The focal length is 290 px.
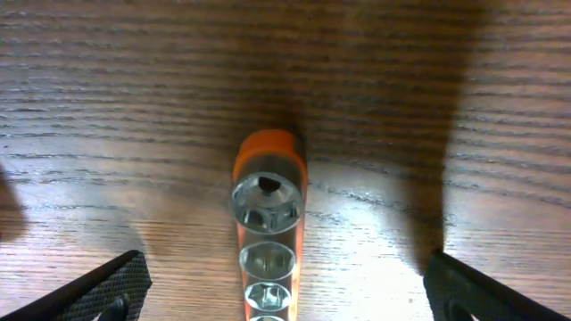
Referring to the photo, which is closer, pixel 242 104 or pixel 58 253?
pixel 242 104

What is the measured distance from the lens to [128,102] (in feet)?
0.245

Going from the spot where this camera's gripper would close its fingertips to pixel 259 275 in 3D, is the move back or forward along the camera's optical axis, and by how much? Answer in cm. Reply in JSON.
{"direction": "back", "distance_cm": 2.2}

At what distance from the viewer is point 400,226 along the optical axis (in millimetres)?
90

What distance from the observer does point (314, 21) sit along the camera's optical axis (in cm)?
6.4

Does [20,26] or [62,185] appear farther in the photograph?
[62,185]

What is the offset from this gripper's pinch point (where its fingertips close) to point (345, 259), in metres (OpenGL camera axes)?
(0.021, 0.001, -0.003)

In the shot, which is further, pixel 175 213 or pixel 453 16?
pixel 175 213

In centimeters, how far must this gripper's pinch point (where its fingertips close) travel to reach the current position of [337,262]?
1.9

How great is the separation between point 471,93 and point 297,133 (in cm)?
4.4

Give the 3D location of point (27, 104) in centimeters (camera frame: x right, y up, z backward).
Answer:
(-6.8, 1.5, -7.6)

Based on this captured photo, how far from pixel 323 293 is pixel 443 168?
2.43 inches

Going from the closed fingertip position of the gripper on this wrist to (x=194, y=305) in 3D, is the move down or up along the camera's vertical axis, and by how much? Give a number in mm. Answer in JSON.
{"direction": "down", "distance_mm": 22}

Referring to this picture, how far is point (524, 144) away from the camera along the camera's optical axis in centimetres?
7.6

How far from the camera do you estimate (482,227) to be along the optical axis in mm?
89

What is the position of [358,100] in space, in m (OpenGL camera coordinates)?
(0.019, 0.015, -0.072)

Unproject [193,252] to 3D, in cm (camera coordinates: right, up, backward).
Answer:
(-3.1, -3.2, -9.9)

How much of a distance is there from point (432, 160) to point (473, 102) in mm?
18

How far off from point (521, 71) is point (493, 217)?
44 millimetres

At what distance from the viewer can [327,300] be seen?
108mm

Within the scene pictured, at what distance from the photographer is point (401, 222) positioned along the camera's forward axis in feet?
0.293

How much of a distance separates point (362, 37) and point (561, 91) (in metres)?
0.050

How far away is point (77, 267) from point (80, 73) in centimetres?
7.4

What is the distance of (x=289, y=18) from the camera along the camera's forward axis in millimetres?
64

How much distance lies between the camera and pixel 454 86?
6.9 centimetres
